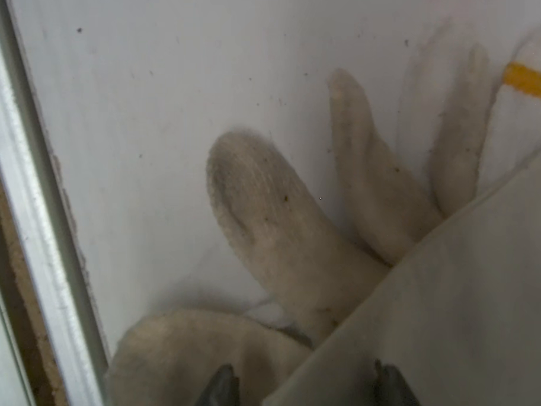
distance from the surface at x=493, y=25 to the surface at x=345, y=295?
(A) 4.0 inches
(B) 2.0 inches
(A)
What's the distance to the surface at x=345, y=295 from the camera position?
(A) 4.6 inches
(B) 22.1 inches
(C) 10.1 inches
(A)
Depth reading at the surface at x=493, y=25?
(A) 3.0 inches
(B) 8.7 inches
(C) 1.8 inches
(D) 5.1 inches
(D)
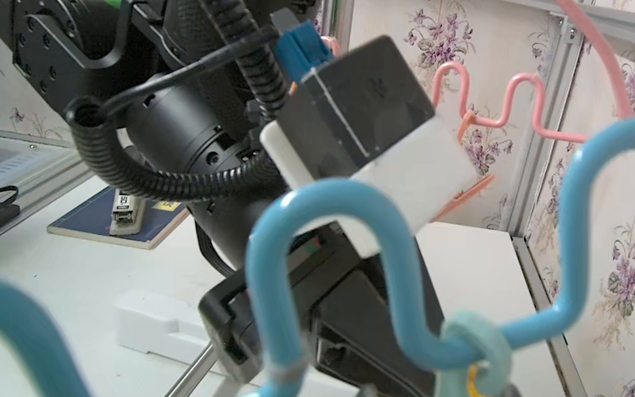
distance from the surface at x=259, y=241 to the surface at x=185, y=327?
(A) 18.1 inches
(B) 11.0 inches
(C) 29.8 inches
(A)
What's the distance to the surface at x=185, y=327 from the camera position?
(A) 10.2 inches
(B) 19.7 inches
(B)
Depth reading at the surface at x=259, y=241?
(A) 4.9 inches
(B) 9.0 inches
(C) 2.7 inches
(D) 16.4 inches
(C)
